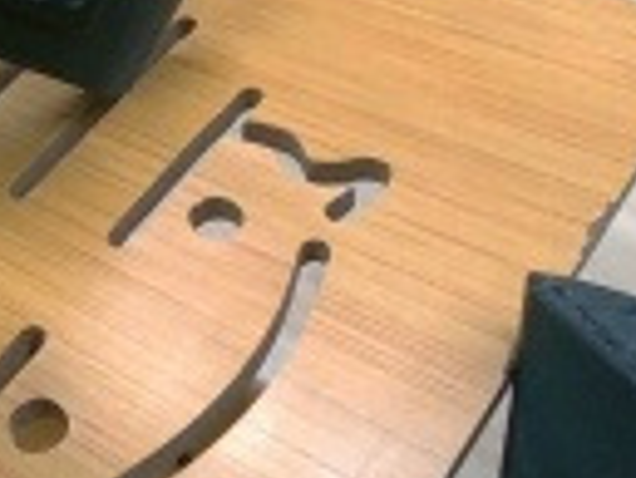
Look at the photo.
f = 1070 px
Input: camera to pixel 485,189 distance pls
A rough figure will do. Spell it out.
Output: Eleven centimetres
Input: How far off is pixel 194,317 from whoever took this picture? A rough figure will do. Spell it out.
Output: Ten centimetres
Input: Looking at this photo, what's the depth of pixel 71,219? A rough figure will do. Spell it out.
Output: Eleven centimetres
Input: Please report the distance between the lens and pixel 204,81. A rough figure will do. Spell it out.
Output: Twelve centimetres
Input: Tell me how far into the scene pixel 406,86 sits, measured from the camera. A rough figure will do. Spell it out.
Output: Twelve centimetres
